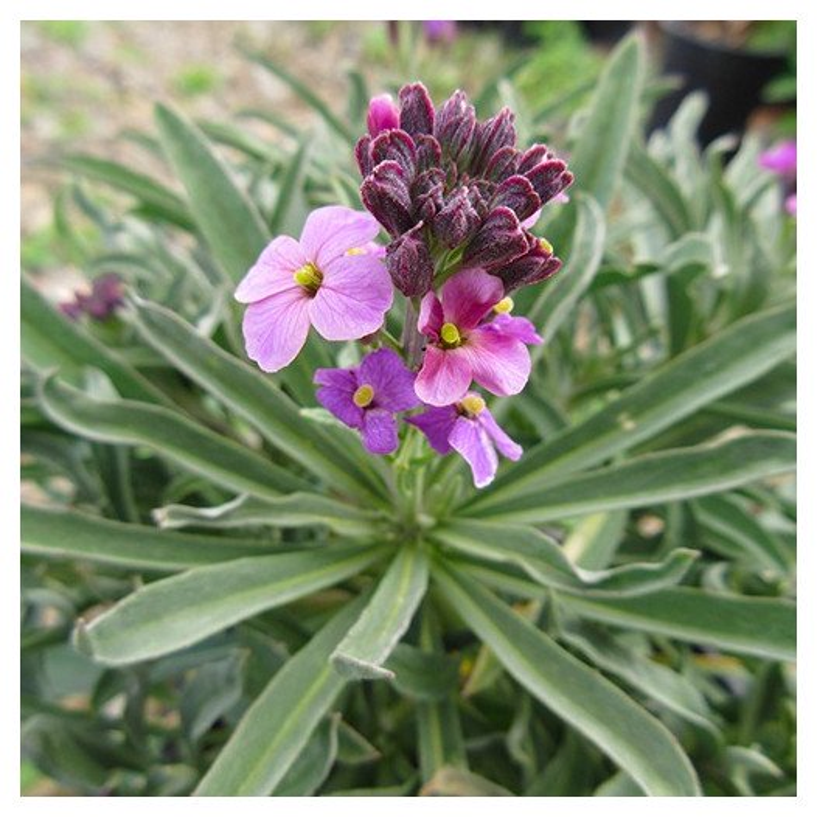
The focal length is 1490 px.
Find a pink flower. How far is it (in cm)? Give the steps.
Location: (314, 288)
Opposite edges: (247, 348), (379, 227)
Size in the image = √((379 - 247)² + (348 - 227)²) = 179 px
True size ≈ 2.3 cm
Distance from the camera = focal length × true size / size in the image = 1490 × 2.3 / 179 = 19.1 cm
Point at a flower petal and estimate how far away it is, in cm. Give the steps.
Location: (351, 298)
Opposite edges: (325, 337), (376, 258)
Size in the image = √((376 - 325)² + (337 - 258)²) = 94 px
True size ≈ 1.2 cm
Distance from the camera = focal length × true size / size in the image = 1490 × 1.2 / 94 = 19.0 cm
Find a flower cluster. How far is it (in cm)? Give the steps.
Location: (435, 271)
Opposite edges: (370, 451), (463, 93)
Size in the image = √((463 - 370)² + (451 - 93)²) = 370 px
True size ≈ 4.7 cm
Distance from the camera = focal length × true size / size in the image = 1490 × 4.7 / 370 = 18.9 cm
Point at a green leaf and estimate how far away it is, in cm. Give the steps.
Location: (657, 401)
Opposite edges: (474, 507), (794, 323)
Size in the image = √((794 - 474)² + (507 - 323)²) = 369 px
True size ≈ 6.2 cm
Distance from the camera = focal length × true size / size in the image = 1490 × 6.2 / 369 = 25.0 cm
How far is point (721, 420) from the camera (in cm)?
27.4
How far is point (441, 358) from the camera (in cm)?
19.0
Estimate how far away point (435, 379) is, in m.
0.188
